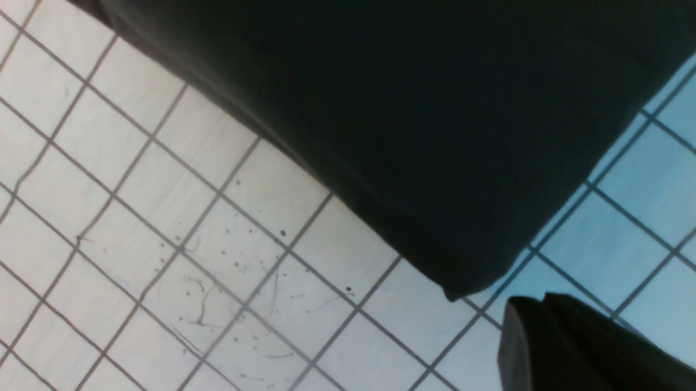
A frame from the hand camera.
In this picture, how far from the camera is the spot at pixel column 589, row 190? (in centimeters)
Around 22.9 centimeters
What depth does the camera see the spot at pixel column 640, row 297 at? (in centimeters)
Around 22.9 centimeters
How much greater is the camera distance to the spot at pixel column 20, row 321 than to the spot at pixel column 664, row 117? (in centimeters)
Around 7.3 centimeters
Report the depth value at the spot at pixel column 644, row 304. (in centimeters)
Around 22.9 centimeters
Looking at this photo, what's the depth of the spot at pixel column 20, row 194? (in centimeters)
Around 28.4 centimeters
